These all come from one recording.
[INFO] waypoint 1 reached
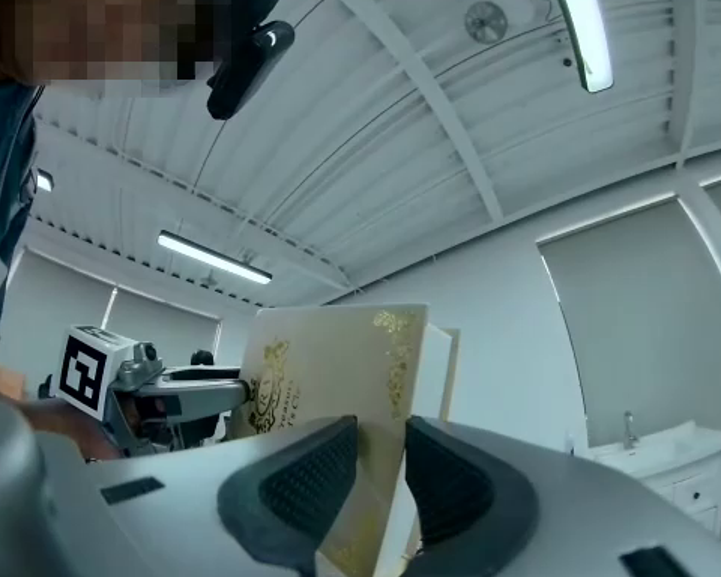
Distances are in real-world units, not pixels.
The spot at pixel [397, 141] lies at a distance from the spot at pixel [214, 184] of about 1.51 meters.
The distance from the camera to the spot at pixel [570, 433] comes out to 0.94 meters.
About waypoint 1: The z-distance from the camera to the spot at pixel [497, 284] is 1.73 meters.
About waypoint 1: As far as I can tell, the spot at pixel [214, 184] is 1.70 meters from the camera.
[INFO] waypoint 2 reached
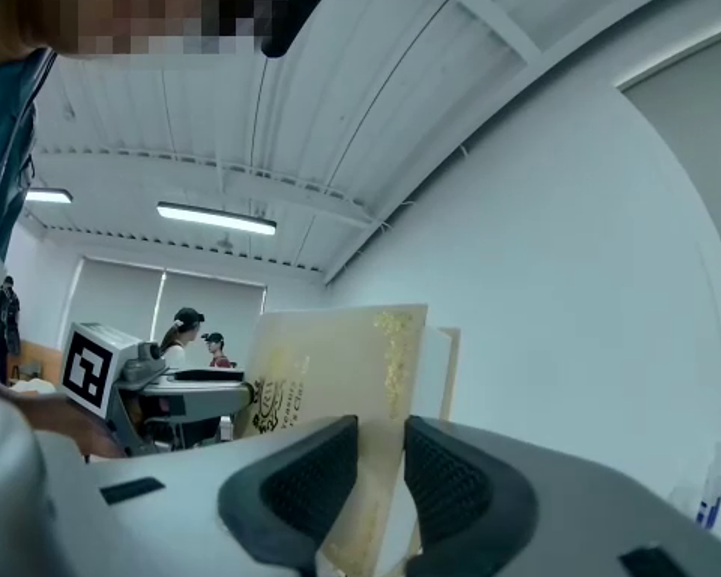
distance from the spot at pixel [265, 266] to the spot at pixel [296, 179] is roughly 2.09 meters
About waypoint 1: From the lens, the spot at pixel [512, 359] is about 1.42 meters away.
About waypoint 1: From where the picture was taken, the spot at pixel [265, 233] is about 2.25 meters away.
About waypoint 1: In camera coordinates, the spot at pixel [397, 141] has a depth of 1.45 meters.
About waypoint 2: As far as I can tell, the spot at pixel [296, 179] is 2.01 meters from the camera.
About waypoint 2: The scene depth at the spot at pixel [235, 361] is 3.28 meters.
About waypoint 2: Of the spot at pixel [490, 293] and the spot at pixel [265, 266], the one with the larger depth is the spot at pixel [265, 266].
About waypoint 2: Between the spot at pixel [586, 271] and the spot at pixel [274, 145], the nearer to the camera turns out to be the spot at pixel [586, 271].
